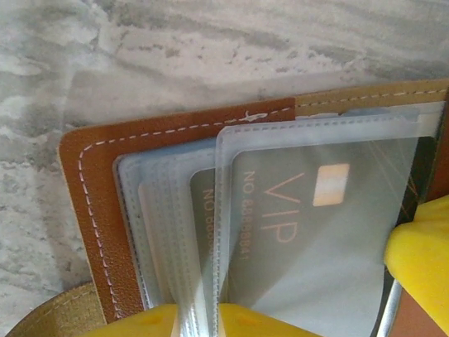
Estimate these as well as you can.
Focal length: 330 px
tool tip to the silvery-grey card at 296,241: 36 mm.
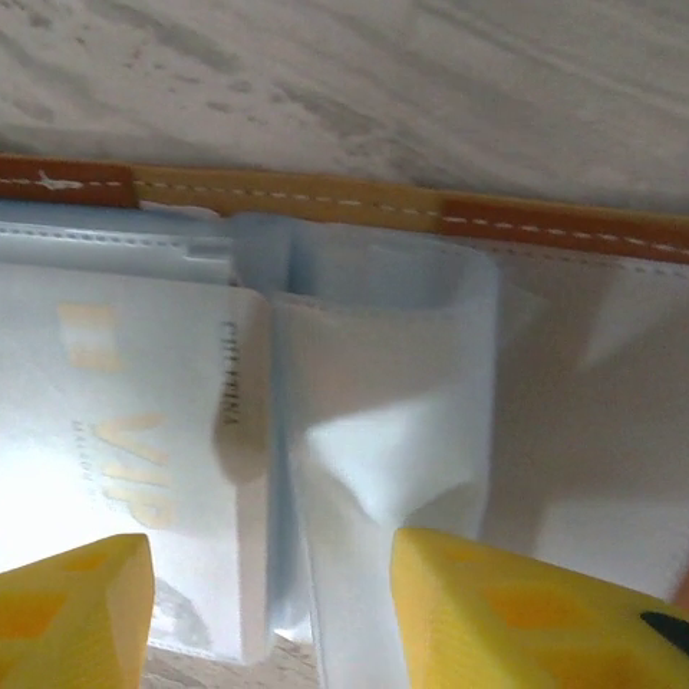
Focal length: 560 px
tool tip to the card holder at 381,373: 38 mm.
